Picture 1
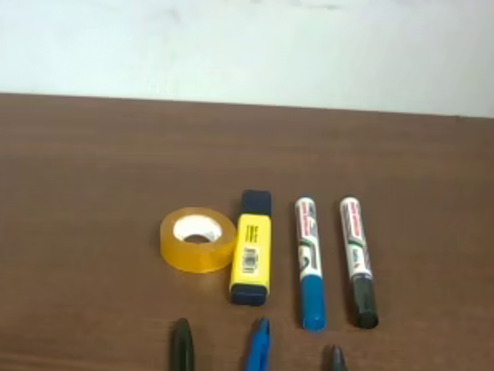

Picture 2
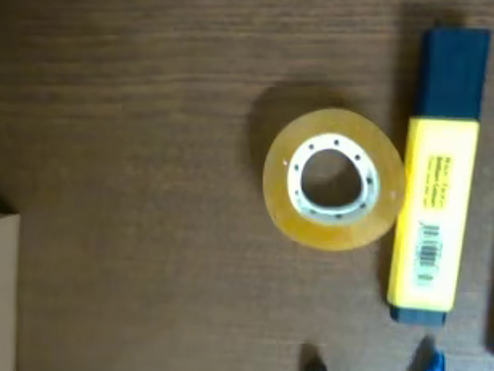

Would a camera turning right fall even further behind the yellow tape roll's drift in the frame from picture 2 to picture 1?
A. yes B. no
A
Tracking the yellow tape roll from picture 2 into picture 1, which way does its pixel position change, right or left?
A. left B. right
A
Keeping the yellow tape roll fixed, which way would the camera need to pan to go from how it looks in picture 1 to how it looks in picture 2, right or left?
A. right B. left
B
